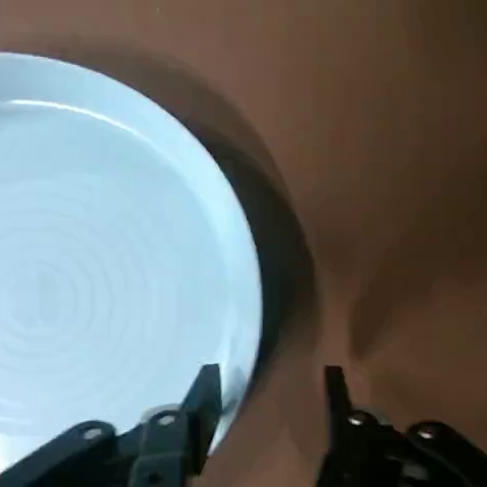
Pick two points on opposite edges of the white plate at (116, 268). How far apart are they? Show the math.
True span ≈ 13.9 cm
Opposite edges: (116, 81), (116, 426)
Apparent span = 426 − 81 = 345 px
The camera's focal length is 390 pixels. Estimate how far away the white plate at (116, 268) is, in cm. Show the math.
Depth = focal length × true span ÷ apparent span = 390 × 13.9 ÷ 345 = 15.7 cm
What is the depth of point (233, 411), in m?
0.146
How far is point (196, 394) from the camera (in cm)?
12.4
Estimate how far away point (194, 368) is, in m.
0.162
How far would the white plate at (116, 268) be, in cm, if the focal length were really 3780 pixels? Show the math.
Depth = focal length × true span ÷ apparent span = 3780 × 13.9 ÷ 345 = 152.3 cm
